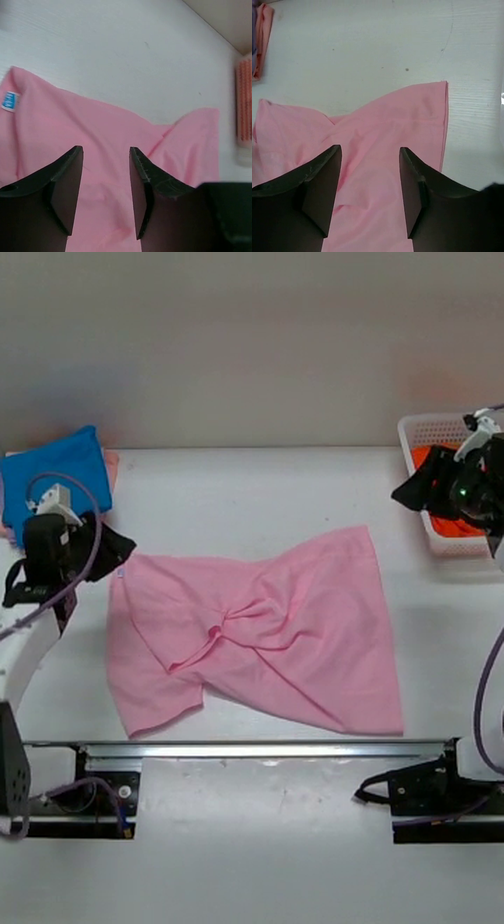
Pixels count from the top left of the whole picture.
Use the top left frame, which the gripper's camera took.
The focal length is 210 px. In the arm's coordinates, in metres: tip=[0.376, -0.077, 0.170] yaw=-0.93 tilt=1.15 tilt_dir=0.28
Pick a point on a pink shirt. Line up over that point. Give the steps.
Pink shirt: at (106, 121)
Spot straight below the gripper: (35, 153)
Error right in the picture ≈ 0.113 m
Error up in the picture ≈ 0.056 m
Picture right, in the arm's axes = (cos(yaw), sin(yaw)) = (cos(-0.93), sin(-0.93)) = (0.598, -0.802)
Picture up, in the arm's axes = (-sin(yaw), cos(yaw)) = (0.802, 0.598)
Move = error right * picture right + error up * picture up = 0.113 * (0.598, -0.802) + 0.056 * (0.802, 0.598) = (0.112, -0.057) m
Target = tip + move = (0.376, -0.077) + (0.112, -0.057) = (0.488, -0.134) m
Distance to move = sqrt(0.112^2 + (-0.057)^2) = 0.126 m
Already lined up (within 0.02 m)? 0.126 >= 0.02, so no
